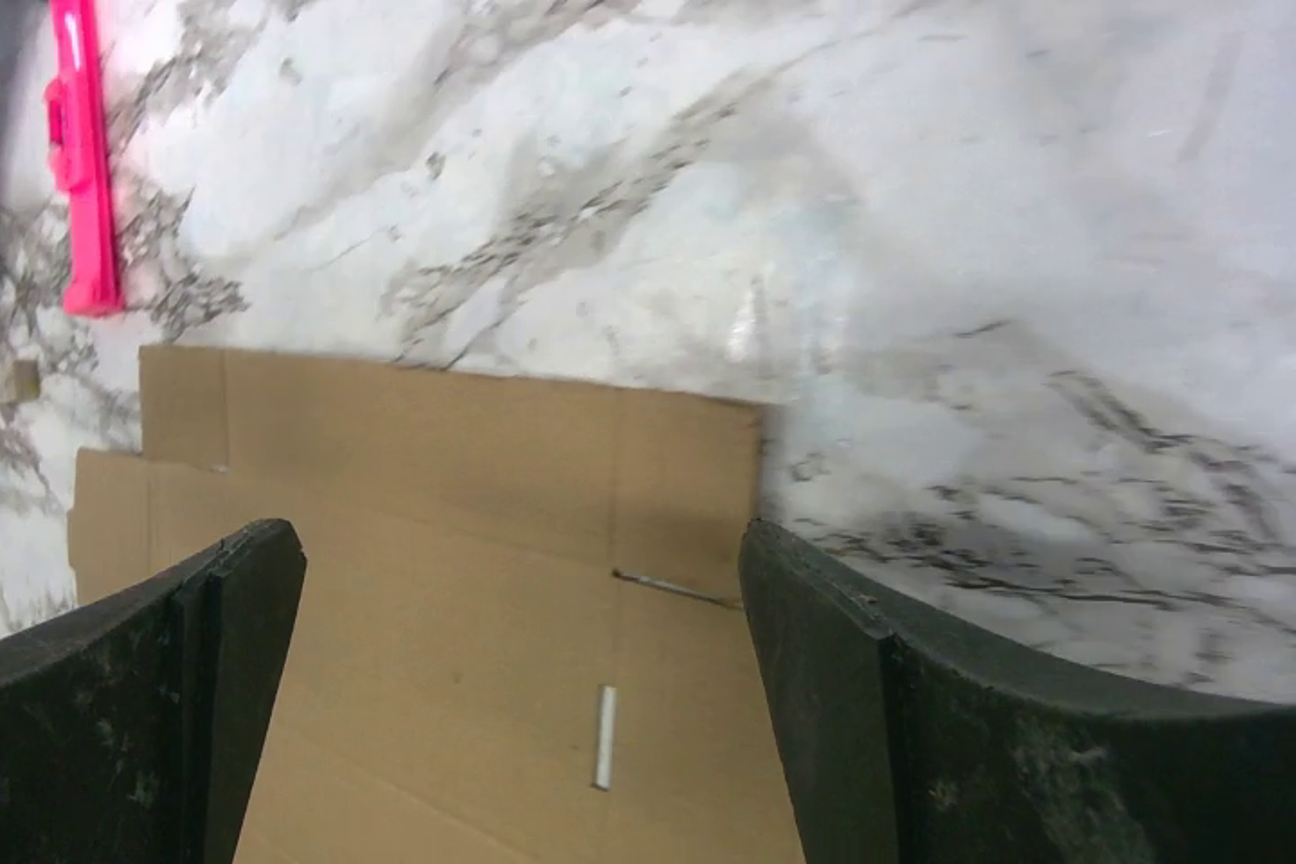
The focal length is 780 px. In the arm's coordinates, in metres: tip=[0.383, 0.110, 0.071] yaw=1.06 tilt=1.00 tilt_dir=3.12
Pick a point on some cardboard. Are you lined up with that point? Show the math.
Cardboard: at (474, 490)
Spot straight below the gripper: (658, 506)
Gap right in the picture: about -0.061 m
Gap up in the picture: about 0.000 m
Picture right, in the arm's axes = (cos(yaw), sin(yaw)) = (cos(1.06), sin(1.06)) = (0.489, 0.872)
Picture up, in the arm's axes = (-sin(yaw), cos(yaw)) = (-0.872, 0.489)
Move = gap right * picture right + gap up * picture up = -0.061 * (0.489, 0.872) + 0.000 * (-0.872, 0.489) = (-0.030, -0.053) m
Target = tip + move = (0.383, 0.110) + (-0.030, -0.053) = (0.353, 0.057) m
Distance to move = sqrt((-0.030)^2 + (-0.053)^2) = 0.061 m
Lined up (within 0.02 m)? 0.061 >= 0.02, so no
